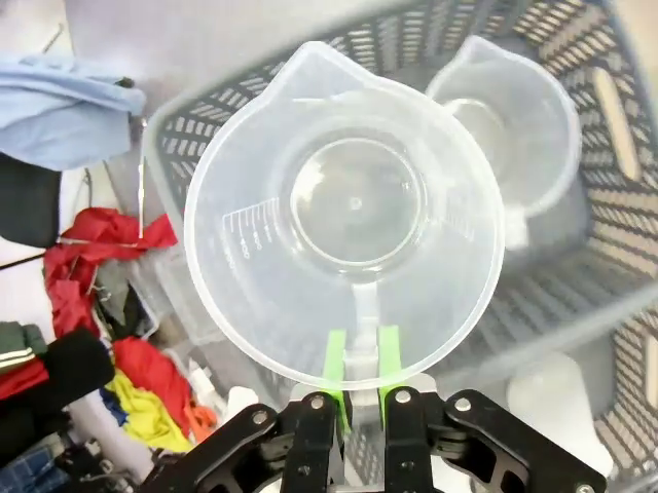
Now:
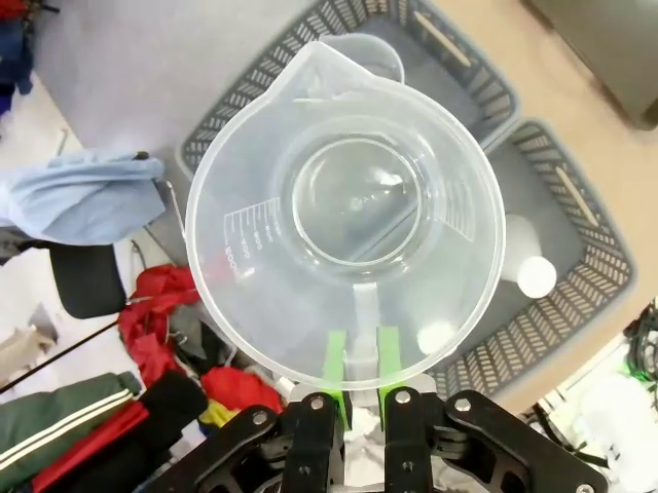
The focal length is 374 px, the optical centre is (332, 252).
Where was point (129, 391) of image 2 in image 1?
[31, 352]
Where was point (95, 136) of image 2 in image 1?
[88, 43]
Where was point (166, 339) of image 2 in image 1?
[88, 290]
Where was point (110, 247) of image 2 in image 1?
[58, 174]
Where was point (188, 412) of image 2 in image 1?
[91, 380]
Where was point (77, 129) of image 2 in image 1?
[73, 29]
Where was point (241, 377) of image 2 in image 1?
[155, 356]
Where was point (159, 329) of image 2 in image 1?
[84, 278]
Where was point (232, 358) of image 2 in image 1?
[152, 334]
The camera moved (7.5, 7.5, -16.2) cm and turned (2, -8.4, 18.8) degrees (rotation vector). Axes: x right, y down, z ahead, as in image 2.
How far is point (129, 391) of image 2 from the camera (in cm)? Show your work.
Match in image 1: (31, 352)
Lens distortion: too large to triangulate
Depth by eye ≈ 94.4 cm
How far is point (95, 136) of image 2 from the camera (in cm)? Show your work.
Match in image 1: (88, 43)
Lens distortion: too large to triangulate
Depth by eye ≈ 157.8 cm
